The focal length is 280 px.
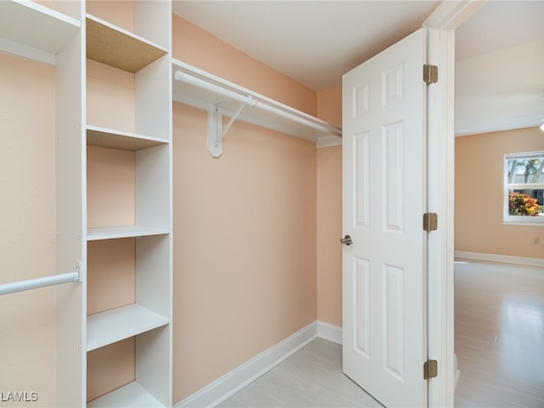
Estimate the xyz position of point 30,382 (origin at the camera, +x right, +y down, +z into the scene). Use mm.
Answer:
(-871, 645, 1049)

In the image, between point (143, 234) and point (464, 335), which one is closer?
point (143, 234)

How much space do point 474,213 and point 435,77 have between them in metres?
5.48

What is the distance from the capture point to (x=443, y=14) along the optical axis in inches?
55.3

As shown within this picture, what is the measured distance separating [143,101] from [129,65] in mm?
155

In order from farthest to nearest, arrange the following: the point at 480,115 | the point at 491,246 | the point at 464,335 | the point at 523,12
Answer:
the point at 491,246, the point at 480,115, the point at 464,335, the point at 523,12

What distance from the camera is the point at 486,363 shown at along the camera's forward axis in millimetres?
2119

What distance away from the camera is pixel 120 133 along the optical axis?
995 mm

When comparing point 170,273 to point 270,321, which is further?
point 270,321

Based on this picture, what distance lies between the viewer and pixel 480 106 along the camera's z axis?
3.57 m

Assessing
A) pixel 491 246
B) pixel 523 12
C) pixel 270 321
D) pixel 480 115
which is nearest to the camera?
pixel 523 12

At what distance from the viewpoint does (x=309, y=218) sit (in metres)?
2.60

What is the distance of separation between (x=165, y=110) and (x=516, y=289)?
4942 mm

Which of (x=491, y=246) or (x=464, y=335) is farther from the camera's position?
(x=491, y=246)

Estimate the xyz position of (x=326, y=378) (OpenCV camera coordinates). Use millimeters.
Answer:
(390, 1234, 1996)

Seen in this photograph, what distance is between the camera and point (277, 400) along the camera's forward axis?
1.77m

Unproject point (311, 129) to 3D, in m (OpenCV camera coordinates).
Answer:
(0.32, -0.60, 2.28)

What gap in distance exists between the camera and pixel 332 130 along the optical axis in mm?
2211

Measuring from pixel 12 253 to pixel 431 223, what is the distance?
185 cm

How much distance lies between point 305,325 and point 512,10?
2.58m

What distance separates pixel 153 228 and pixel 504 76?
3.14m

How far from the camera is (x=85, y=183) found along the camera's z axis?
910 mm

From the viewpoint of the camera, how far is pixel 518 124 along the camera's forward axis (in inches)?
189
